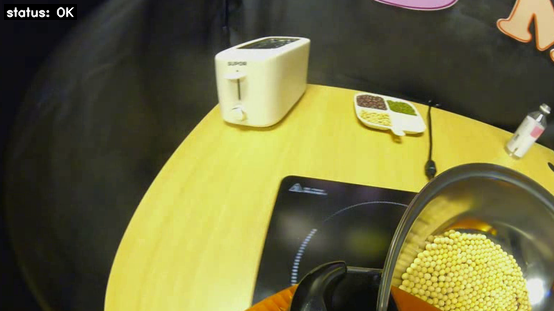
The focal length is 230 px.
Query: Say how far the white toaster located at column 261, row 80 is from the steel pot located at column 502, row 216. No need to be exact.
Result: 40 centimeters
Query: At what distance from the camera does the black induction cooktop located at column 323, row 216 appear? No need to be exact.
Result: 23 centimeters
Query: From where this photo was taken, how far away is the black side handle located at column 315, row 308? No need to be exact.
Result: 9 centimeters
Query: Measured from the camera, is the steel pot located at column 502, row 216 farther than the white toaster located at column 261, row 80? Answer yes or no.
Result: No
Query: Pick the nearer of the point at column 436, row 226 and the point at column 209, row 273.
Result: The point at column 436, row 226
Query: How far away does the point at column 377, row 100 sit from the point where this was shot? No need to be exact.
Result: 50 centimeters
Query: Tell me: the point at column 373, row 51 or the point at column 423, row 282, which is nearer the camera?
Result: The point at column 423, row 282
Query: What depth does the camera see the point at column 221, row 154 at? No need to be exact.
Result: 40 centimeters
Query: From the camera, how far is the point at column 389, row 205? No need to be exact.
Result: 23 centimeters
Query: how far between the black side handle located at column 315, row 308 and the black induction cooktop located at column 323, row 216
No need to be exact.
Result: 15 centimeters
